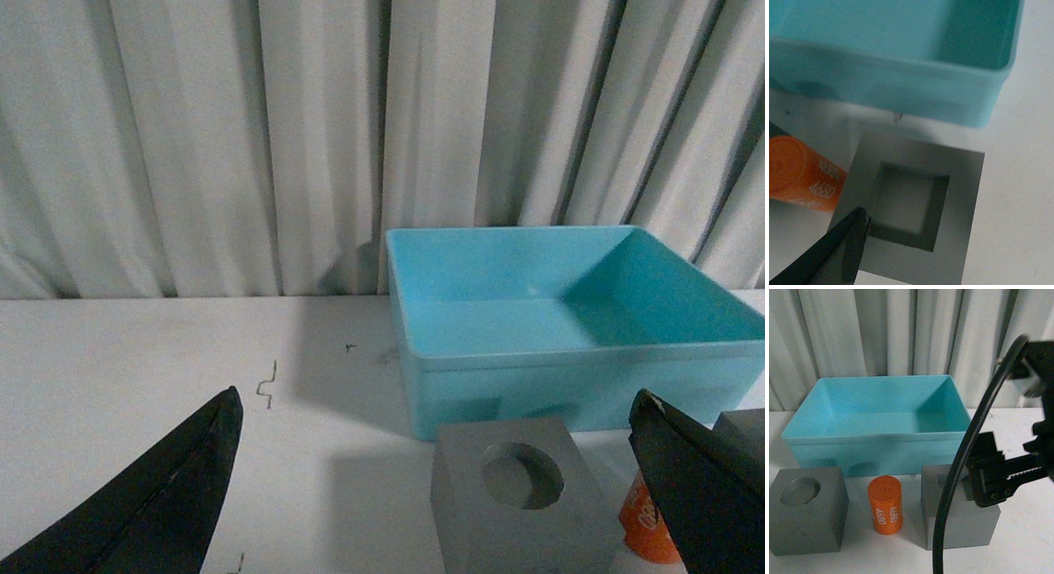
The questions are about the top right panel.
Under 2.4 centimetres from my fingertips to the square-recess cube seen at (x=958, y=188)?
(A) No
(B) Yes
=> A
